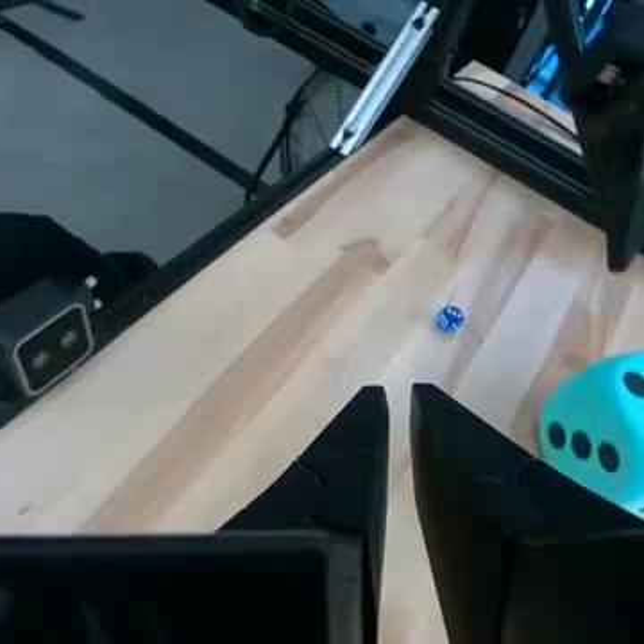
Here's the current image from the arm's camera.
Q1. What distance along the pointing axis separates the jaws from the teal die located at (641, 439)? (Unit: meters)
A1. 0.169 m

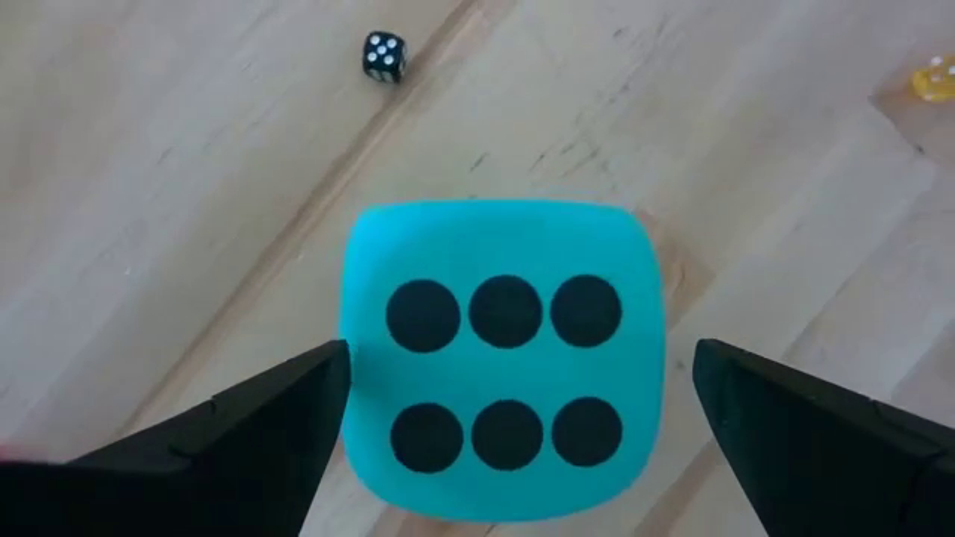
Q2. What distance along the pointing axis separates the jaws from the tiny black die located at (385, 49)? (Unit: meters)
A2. 0.089 m

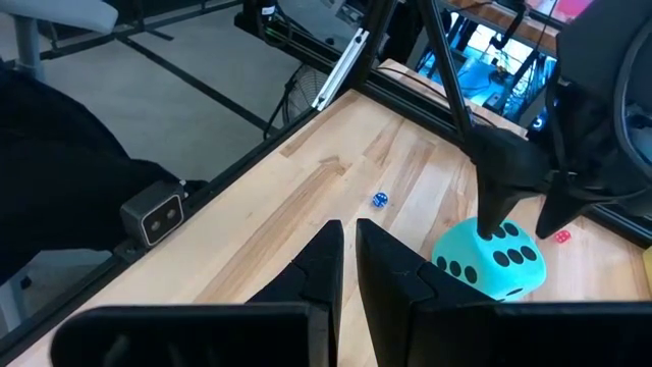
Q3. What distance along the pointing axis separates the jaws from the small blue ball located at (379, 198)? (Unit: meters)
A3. 0.303 m

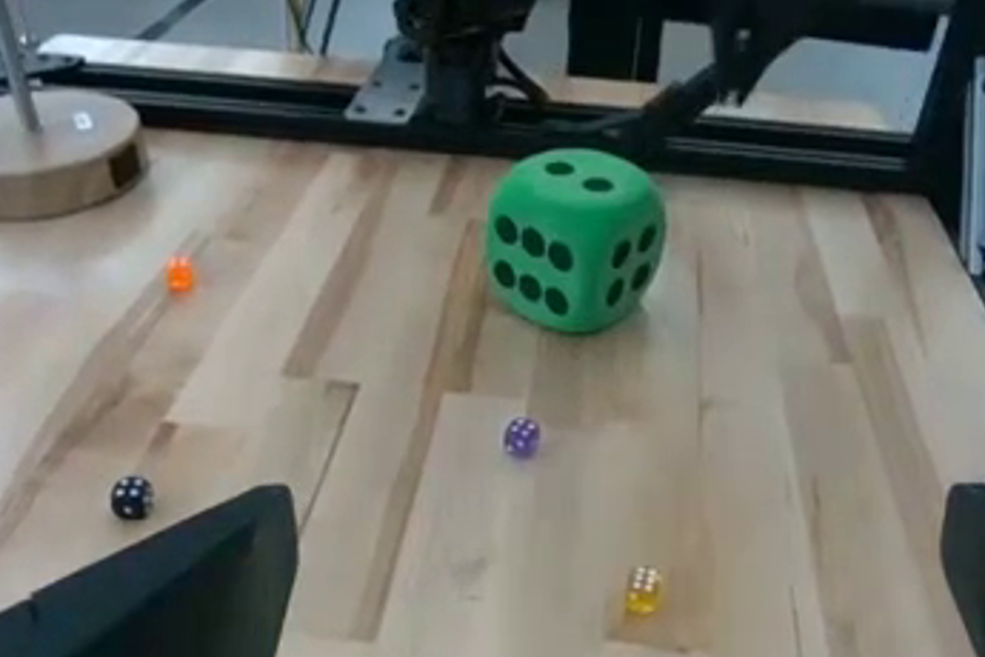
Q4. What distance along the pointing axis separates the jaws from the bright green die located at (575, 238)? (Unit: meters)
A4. 0.379 m

